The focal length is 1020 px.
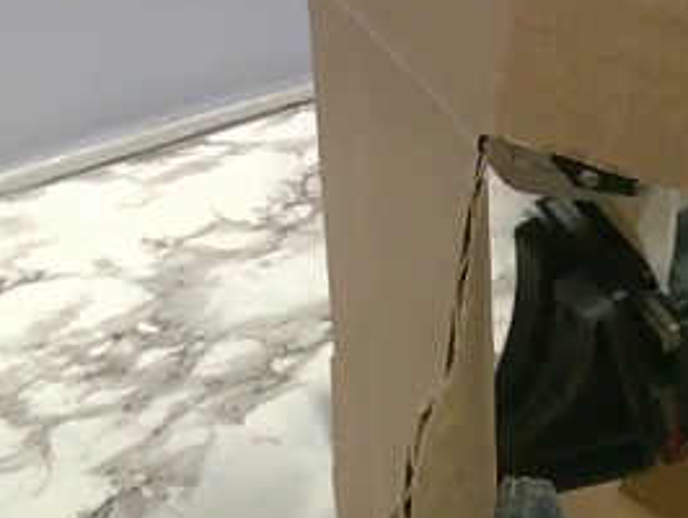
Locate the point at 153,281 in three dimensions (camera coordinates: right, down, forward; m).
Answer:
(-0.103, 0.014, 0.600)

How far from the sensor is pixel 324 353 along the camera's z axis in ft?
1.84

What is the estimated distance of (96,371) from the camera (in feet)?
1.74

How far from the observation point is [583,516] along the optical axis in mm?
475

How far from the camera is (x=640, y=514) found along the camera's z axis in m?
0.48

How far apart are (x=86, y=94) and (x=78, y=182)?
0.07 m

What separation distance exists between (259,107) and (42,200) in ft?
0.65

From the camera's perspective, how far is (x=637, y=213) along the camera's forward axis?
31.4 centimetres

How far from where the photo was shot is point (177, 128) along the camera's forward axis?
0.75 m

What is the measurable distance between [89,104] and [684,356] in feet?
1.63

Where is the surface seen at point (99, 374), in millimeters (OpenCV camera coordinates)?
(-118, 58, 529)

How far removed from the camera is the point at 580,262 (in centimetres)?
33.4

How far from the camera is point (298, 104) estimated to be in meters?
0.81

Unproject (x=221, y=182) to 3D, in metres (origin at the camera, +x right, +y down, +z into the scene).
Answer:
(-0.077, -0.048, 0.701)

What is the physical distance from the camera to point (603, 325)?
32.0cm

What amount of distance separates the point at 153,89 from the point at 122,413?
30.9 centimetres
